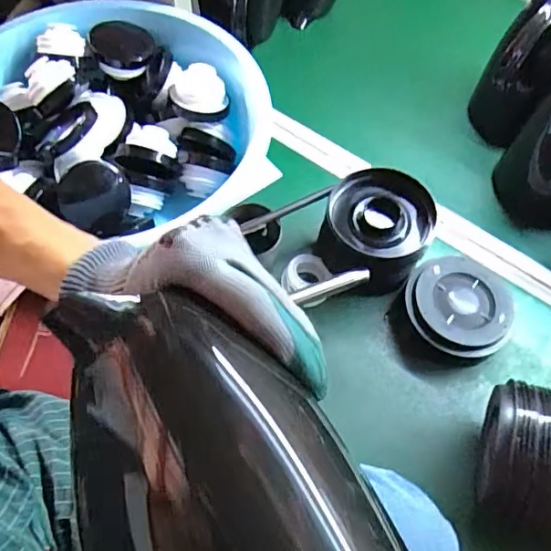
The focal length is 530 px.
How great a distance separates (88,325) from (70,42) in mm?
535

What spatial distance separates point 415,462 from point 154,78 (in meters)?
0.555

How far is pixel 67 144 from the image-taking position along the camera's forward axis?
57.1cm

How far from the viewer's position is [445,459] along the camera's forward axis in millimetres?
551

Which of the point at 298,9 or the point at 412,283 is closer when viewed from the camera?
the point at 412,283

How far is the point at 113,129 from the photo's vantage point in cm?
64.9

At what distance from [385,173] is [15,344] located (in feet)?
1.611

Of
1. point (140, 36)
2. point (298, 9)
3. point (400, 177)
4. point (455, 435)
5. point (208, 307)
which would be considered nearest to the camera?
point (208, 307)

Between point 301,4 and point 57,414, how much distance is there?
701mm

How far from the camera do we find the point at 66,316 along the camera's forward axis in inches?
9.08

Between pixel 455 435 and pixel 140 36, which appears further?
pixel 140 36

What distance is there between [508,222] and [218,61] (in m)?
0.454

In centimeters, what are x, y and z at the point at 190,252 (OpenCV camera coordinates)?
(-4.1, -1.1, 25.2)

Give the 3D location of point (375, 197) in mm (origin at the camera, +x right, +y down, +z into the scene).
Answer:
(119, -93, 631)

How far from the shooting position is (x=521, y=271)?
25.97 inches

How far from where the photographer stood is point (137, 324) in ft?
0.794

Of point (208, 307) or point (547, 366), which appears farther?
point (547, 366)

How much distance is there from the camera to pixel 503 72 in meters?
0.642

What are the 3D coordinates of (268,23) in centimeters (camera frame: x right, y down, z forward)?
(-1.1, -41.0, 86.0)

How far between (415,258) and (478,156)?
271 millimetres

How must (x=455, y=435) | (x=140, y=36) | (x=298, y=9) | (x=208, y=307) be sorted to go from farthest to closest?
1. (x=298, y=9)
2. (x=140, y=36)
3. (x=455, y=435)
4. (x=208, y=307)

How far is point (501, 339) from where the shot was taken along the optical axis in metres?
0.570

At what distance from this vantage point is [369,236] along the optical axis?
610mm
